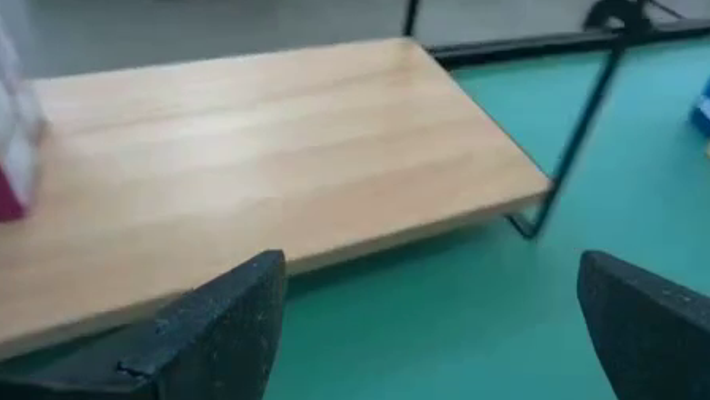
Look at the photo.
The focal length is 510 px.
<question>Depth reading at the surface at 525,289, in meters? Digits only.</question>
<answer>0.307</answer>
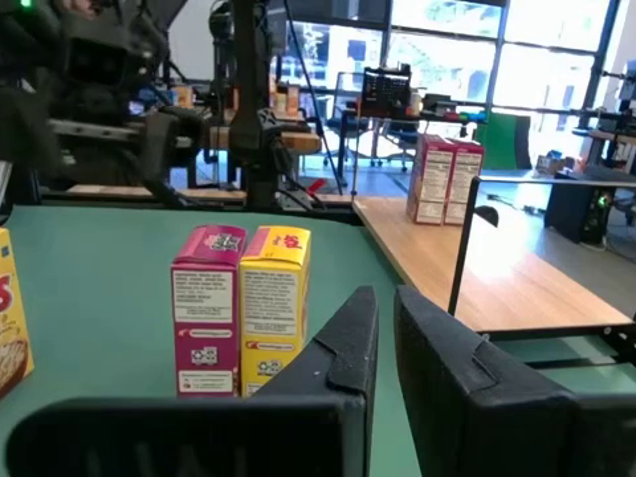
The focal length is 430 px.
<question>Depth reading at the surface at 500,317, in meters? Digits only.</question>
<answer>0.386</answer>
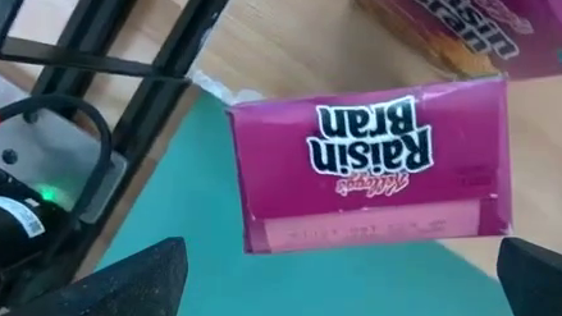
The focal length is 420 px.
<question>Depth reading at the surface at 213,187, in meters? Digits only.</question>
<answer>0.280</answer>
